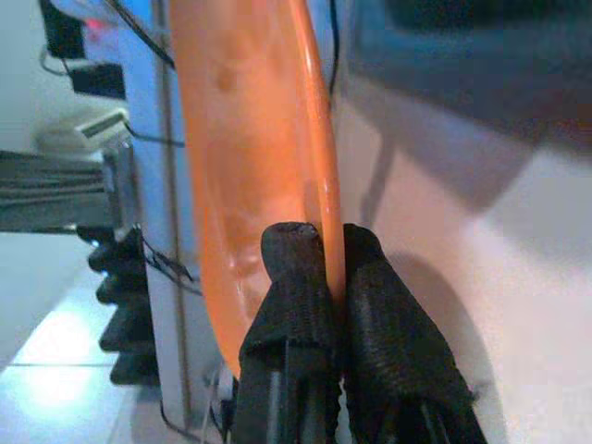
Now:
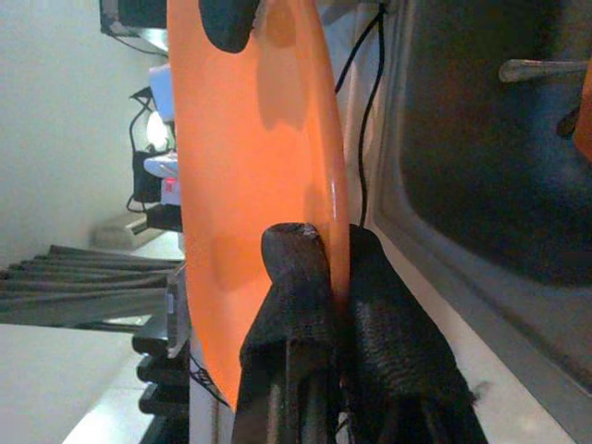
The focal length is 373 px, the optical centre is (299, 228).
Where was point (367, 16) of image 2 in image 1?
out of view
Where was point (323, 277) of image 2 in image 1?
on the gripper
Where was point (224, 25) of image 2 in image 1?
moved
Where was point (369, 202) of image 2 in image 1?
[343, 49]
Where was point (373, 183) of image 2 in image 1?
[348, 23]
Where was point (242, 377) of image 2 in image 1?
on the gripper
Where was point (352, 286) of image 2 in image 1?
on the gripper
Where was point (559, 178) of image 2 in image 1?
out of view
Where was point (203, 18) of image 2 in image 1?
out of view
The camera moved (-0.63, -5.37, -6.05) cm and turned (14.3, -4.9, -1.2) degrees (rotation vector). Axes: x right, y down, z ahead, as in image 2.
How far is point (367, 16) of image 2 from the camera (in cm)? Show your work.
Same point in image 1: out of view, so can't triangulate
Depth: about 44.7 cm
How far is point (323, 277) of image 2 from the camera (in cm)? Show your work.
Same point in image 1: it moves with the camera, so can't triangulate
Depth: about 7.2 cm
